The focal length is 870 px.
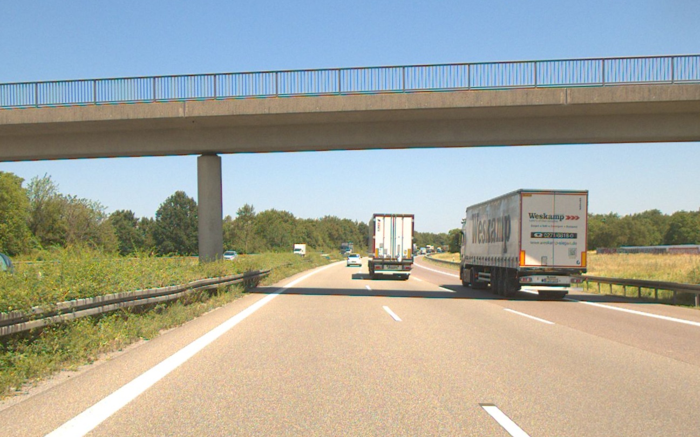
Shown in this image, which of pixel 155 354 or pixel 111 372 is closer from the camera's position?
pixel 111 372

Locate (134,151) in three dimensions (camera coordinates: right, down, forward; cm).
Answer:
(-880, -259, 3562)

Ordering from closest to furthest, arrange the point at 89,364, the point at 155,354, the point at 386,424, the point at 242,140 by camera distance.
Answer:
1. the point at 386,424
2. the point at 89,364
3. the point at 155,354
4. the point at 242,140

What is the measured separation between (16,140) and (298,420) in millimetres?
31608

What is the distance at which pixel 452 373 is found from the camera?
11354 millimetres

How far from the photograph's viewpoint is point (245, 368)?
11.6m

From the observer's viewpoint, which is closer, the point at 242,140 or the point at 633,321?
the point at 633,321

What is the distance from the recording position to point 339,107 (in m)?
32.4

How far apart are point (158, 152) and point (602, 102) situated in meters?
17.5

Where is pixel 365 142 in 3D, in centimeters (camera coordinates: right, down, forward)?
(59, -286, 3444)

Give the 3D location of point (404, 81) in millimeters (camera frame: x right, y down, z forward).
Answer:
(2013, -4819, 32354)

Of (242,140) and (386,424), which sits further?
(242,140)

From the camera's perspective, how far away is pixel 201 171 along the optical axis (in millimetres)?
35874

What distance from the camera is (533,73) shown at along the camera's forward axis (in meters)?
31.7

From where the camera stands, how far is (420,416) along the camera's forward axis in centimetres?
832

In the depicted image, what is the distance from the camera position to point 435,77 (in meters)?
32.2

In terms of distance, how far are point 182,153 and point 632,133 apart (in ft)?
59.3

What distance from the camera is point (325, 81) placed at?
32.6m

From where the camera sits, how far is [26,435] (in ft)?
23.7

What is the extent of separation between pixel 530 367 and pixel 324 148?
24923 millimetres

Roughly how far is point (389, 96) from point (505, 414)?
24502mm

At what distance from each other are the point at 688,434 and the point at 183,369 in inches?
249

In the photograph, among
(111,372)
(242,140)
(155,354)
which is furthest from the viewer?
(242,140)
